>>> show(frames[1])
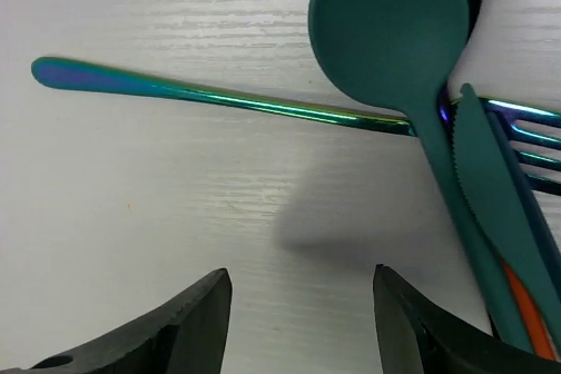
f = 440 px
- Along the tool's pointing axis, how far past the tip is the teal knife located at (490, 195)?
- Estimated 0.6 cm.
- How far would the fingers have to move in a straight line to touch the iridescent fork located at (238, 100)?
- Estimated at 6.4 cm.
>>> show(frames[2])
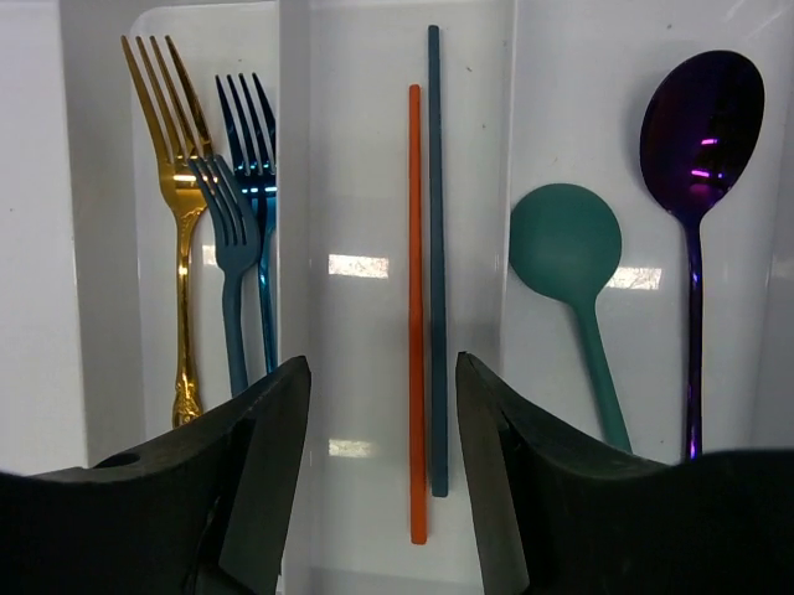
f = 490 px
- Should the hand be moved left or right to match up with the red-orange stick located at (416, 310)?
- Pretty sure it's right.
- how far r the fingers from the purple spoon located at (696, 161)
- I'd put it at 12.3 cm.
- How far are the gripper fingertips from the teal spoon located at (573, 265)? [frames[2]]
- That's about 7.9 cm.
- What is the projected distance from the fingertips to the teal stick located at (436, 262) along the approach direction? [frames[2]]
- Approx. 5.2 cm.
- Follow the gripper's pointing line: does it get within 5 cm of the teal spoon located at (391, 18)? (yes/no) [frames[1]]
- no
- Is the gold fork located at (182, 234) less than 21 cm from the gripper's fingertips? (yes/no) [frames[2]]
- yes
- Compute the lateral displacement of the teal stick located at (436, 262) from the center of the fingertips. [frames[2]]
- 2.0 cm to the right or so.
